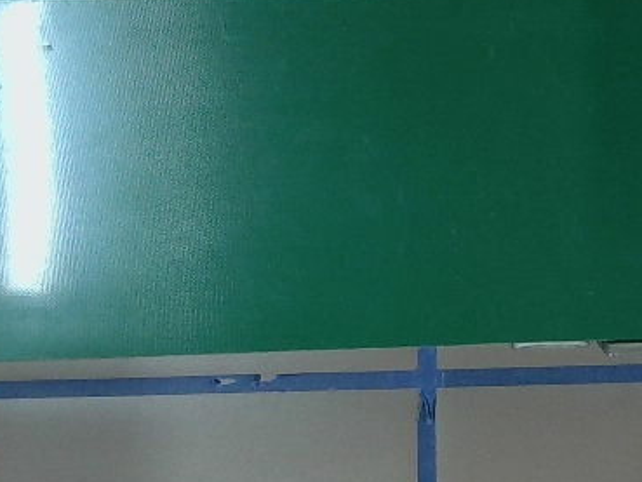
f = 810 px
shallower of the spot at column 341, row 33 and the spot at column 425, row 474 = spot at column 341, row 33
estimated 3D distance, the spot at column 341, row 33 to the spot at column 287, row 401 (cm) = 20.1
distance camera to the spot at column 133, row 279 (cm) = 35.0
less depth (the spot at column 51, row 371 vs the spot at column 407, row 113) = spot at column 407, row 113
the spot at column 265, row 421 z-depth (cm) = 43.5
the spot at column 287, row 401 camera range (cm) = 43.1
